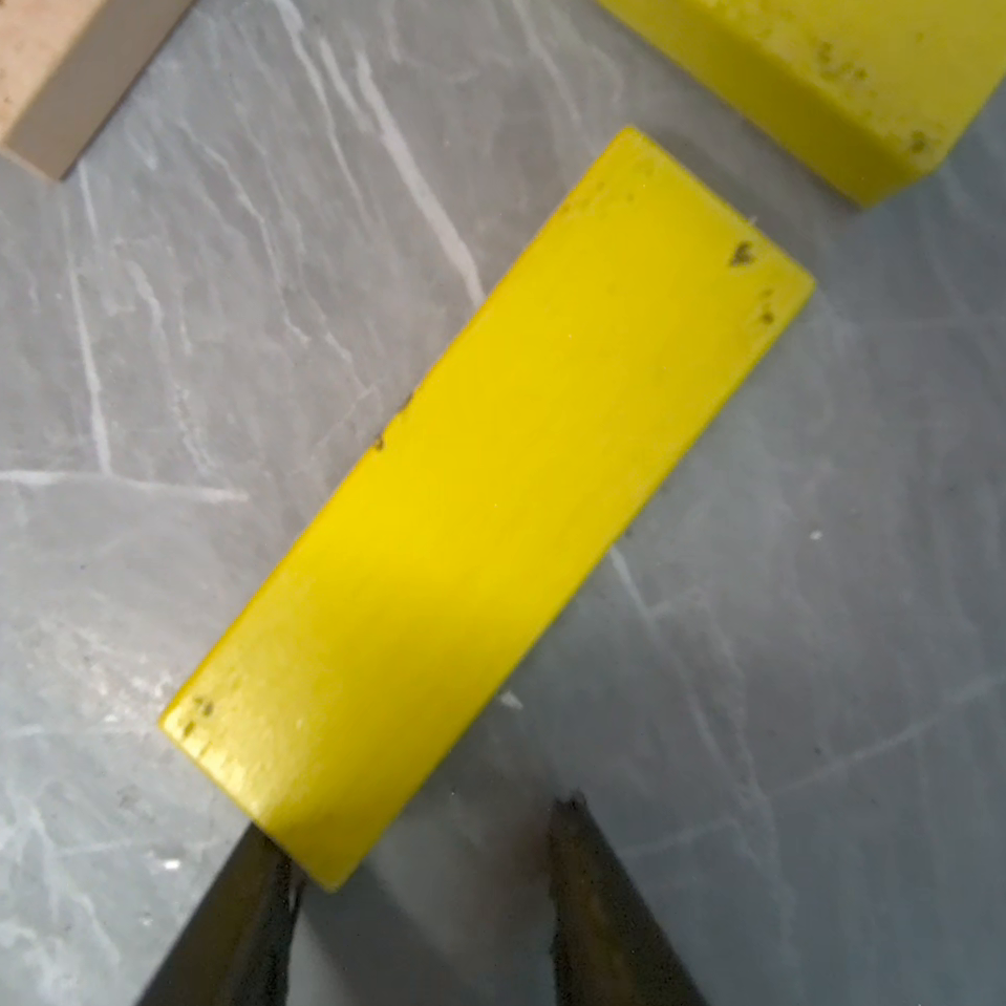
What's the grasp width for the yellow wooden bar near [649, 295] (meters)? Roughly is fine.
0.03 meters
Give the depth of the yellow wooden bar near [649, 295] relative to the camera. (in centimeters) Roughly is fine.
9 centimeters
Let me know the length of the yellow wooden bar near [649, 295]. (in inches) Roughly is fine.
4 inches
